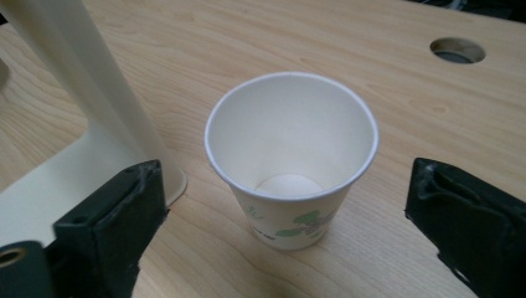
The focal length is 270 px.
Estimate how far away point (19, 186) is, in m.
0.19
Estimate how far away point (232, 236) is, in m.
0.17
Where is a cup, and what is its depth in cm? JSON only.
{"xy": [290, 133], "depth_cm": 15.3}
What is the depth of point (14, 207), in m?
0.18
